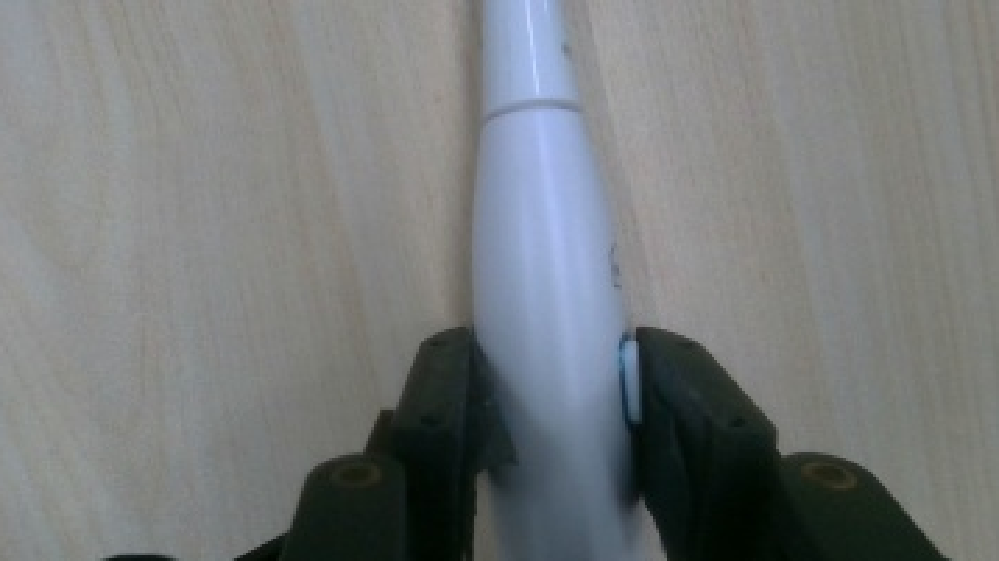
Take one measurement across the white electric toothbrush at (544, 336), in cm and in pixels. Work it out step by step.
True size ≈ 2.1 cm
Opposite edges: (482, 341), (624, 330)
Apparent size = √((624 - 482)² + (341 - 330)²) = 142 px
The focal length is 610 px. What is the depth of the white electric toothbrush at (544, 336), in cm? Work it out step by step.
Distance = focal length · true size / apparent size = 610 · 2.1 / 142 = 9.0 cm
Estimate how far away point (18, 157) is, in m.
0.10
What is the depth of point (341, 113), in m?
0.11
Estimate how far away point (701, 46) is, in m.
0.11
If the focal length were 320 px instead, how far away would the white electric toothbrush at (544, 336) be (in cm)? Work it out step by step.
Distance = focal length · true size / apparent size = 320 · 2.1 / 142 = 4.7 cm
